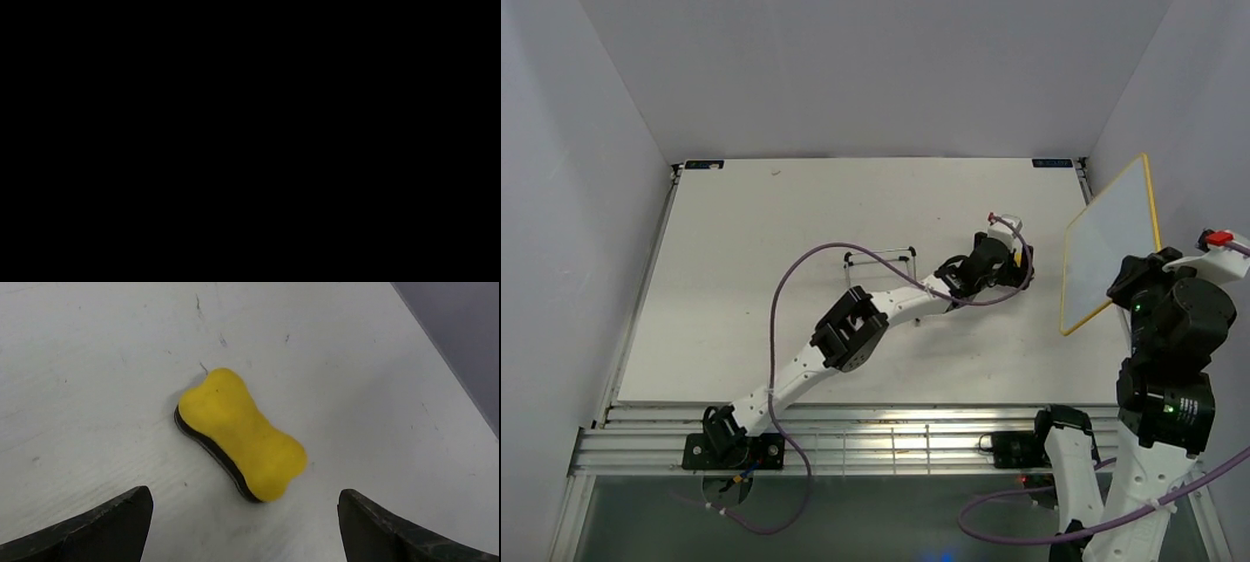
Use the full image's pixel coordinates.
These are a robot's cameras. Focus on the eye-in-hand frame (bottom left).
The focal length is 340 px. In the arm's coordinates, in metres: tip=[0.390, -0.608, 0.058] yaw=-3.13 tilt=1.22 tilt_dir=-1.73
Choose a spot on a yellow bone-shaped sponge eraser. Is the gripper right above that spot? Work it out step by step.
Yellow bone-shaped sponge eraser: at (241, 431)
Where the gripper would land: (217, 507)
Gap right in the image ≈ 0.004 m
Gap up in the image ≈ 0.036 m
Image right, in the arm's axes = (cos(yaw), sin(yaw)) = (cos(-3.13), sin(-3.13)) = (-1.000, -0.012)
Image up, in the arm's axes = (-sin(yaw), cos(yaw)) = (0.012, -1.000)
Move = gap right · image right + gap up · image up = 0.004 · (-1.000, -0.012) + 0.036 · (0.012, -1.000) = (-0.004, -0.036) m
New position = tip + move = (0.390, -0.608) + (-0.004, -0.036) = (0.386, -0.644) m
Length of the move = √((-0.004)² + (-0.036)²) = 0.036 m
Lined up (within 0.02 m)? 0.036 ≥ 0.02, so no
